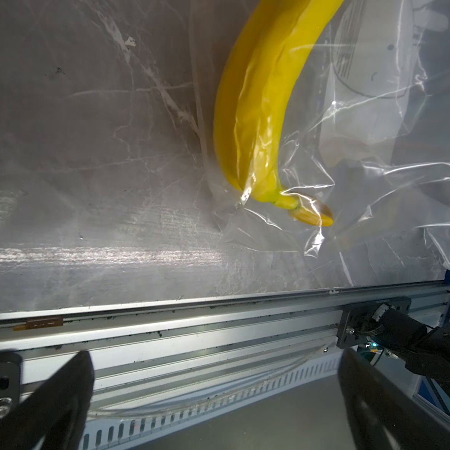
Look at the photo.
1. left or right of the gripper, the banana?
right
2. How far in front of the end effector tip, along its axis, is the banana, in cm? Leave out the unit.
10.9
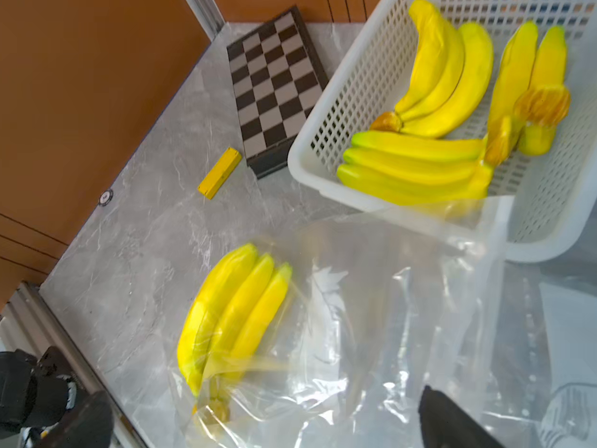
3. left or right of the gripper, the curved yellow banana at [450, 116]?
right
4. How far in front of the end effector tip, along its axis, is the curved yellow banana at [450, 116], in cm? Leave out the unit.
33.8
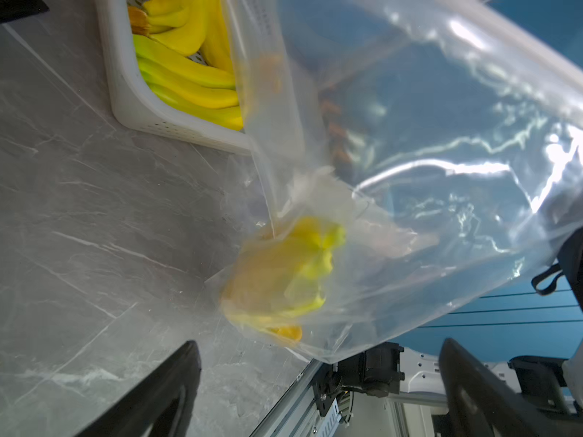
5. left or right of the gripper, the yellow banana at [184, 38]?
left
6. How far in front of the end effector tip, along its axis, is the white basket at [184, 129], in cm? Leave out the unit.
16.7
